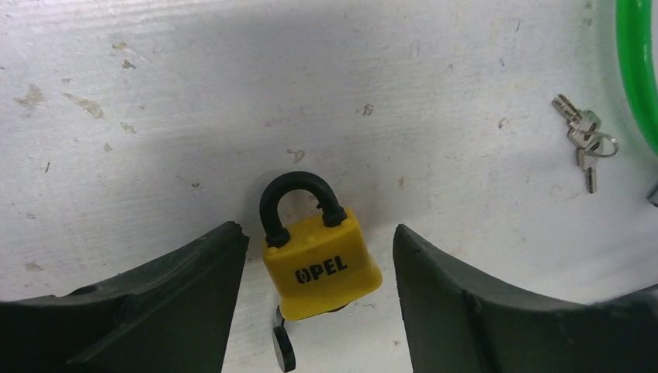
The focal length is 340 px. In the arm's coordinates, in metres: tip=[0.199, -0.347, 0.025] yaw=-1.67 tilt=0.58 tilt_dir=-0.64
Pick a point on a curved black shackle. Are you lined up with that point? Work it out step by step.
Curved black shackle: pixel (296, 180)
Where the gripper would land: (315, 228)
Offset right in the image ~ -0.007 m
Offset up in the image ~ 0.020 m
Image right, in the arm's axes = (cos(yaw), sin(yaw)) = (cos(-1.67), sin(-1.67)) = (-0.099, -0.995)
Image up, in the arm's axes = (-sin(yaw), cos(yaw)) = (0.995, -0.099)
Move = offset right * image right + offset up * image up = -0.007 * (-0.099, -0.995) + 0.020 * (0.995, -0.099) = (0.021, 0.005) m
New position = tip + move = (0.199, -0.347) + (0.021, 0.005) = (0.220, -0.342) m
Distance to move = sqrt(0.021**2 + 0.005**2) = 0.022 m
Lined up (within 0.02 m)? 0.022 >= 0.02, so no
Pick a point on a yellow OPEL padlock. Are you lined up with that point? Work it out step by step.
Yellow OPEL padlock: pixel (323, 270)
Where the gripper would land: (315, 228)
Offset right in the image ~ 0.000 m
Offset up in the image ~ -0.015 m
Image right, in the arm's axes = (cos(yaw), sin(yaw)) = (cos(-1.67), sin(-1.67)) = (-0.099, -0.995)
Image up, in the arm's axes = (-sin(yaw), cos(yaw)) = (0.995, -0.099)
Move = offset right * image right + offset up * image up = 0.000 * (-0.099, -0.995) + (-0.015) * (0.995, -0.099) = (-0.015, 0.001) m
New position = tip + move = (0.199, -0.347) + (-0.015, 0.001) = (0.184, -0.346) m
Distance to move = sqrt((-0.015)**2 + 0.001**2) = 0.015 m
Lined up (within 0.02 m)? 0.015 < 0.02, so yes
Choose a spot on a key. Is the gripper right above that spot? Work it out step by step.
Key: pixel (588, 159)
Where the gripper would land: (315, 228)
Offset right in the image ~ 0.174 m
Offset up in the image ~ 0.013 m
Image right, in the arm's axes = (cos(yaw), sin(yaw)) = (cos(-1.67), sin(-1.67)) = (-0.099, -0.995)
Image up, in the arm's axes = (-sin(yaw), cos(yaw)) = (0.995, -0.099)
Move = offset right * image right + offset up * image up = 0.174 * (-0.099, -0.995) + 0.013 * (0.995, -0.099) = (-0.004, -0.174) m
New position = tip + move = (0.199, -0.347) + (-0.004, -0.174) = (0.195, -0.521) m
Distance to move = sqrt((-0.004)**2 + (-0.174)**2) = 0.174 m
Lined up (within 0.02 m)? 0.174 >= 0.02, so no
